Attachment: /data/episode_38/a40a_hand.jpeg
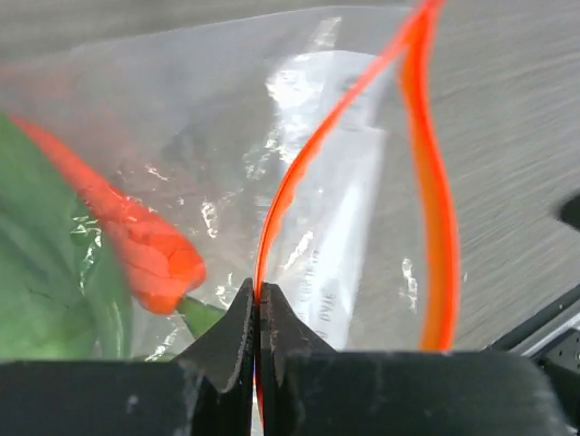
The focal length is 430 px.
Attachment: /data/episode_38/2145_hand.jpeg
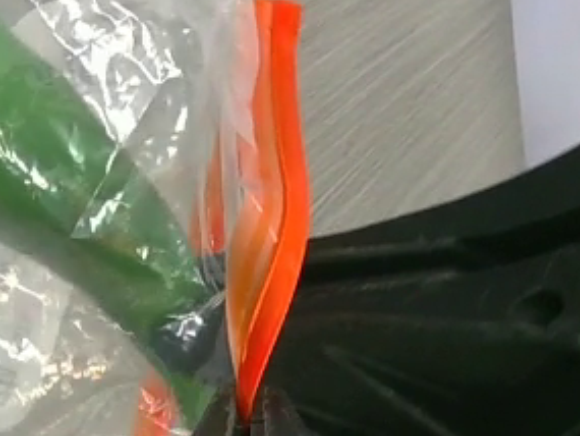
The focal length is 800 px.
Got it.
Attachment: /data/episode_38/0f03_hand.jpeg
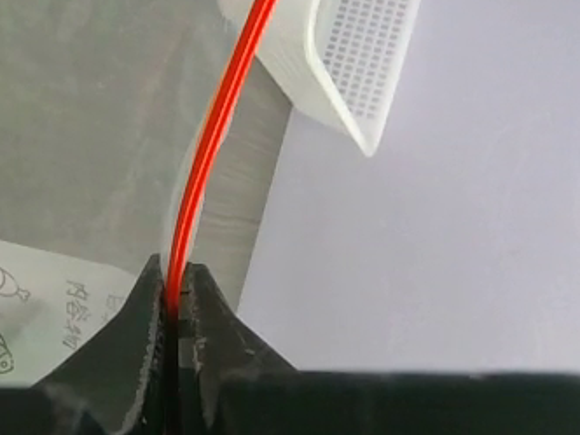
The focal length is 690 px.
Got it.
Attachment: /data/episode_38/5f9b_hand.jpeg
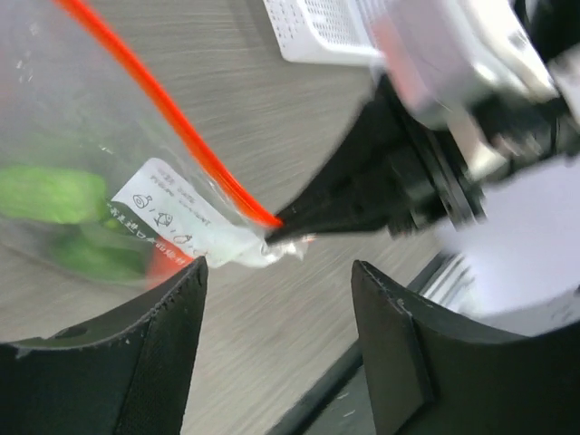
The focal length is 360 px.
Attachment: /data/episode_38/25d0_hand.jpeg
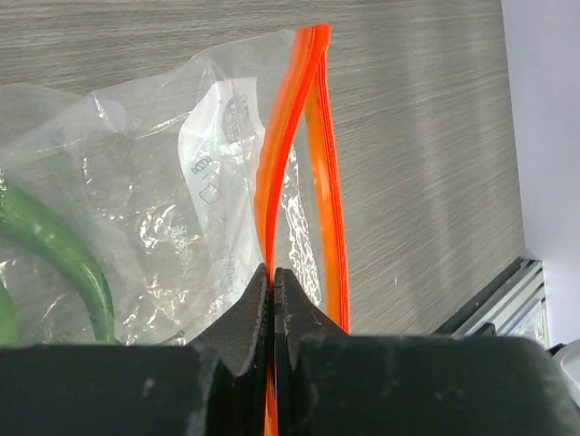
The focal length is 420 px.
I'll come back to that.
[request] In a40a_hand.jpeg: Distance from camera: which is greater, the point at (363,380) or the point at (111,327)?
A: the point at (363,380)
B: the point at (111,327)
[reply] B
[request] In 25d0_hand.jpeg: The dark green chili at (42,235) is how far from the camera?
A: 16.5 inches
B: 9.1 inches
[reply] B
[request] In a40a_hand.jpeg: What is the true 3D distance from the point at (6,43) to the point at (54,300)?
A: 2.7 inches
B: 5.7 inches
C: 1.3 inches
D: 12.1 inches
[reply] B
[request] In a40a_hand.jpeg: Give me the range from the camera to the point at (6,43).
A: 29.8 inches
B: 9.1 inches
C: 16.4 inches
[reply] B
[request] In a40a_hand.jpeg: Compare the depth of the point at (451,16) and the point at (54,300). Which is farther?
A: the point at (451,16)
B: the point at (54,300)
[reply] A
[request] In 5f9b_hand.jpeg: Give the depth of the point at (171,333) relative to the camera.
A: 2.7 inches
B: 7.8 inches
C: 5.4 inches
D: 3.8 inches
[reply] D
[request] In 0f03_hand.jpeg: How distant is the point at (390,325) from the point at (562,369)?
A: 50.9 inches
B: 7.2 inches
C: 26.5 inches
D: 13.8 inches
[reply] B
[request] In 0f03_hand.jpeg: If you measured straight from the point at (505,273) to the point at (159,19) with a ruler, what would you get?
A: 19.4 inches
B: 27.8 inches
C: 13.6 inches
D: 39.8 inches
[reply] A
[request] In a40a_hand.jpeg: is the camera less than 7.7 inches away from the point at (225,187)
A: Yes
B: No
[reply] B
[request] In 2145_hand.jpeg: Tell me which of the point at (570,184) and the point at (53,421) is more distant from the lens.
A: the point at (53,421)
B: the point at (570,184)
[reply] A
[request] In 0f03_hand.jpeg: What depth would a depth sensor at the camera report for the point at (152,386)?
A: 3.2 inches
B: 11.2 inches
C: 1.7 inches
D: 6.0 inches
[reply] A
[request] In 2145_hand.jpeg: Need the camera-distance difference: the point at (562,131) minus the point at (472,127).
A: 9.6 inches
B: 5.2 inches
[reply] B
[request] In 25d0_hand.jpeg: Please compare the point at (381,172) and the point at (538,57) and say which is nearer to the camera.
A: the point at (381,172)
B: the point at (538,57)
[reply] A
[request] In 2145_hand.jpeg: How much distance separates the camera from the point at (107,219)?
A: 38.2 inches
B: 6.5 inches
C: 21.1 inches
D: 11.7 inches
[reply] B
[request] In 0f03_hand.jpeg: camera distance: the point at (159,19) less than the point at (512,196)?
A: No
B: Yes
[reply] B
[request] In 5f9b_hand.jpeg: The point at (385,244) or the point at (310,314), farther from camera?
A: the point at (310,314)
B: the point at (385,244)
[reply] B
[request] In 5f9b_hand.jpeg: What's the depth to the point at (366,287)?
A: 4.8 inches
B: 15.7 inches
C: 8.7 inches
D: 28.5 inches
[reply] A
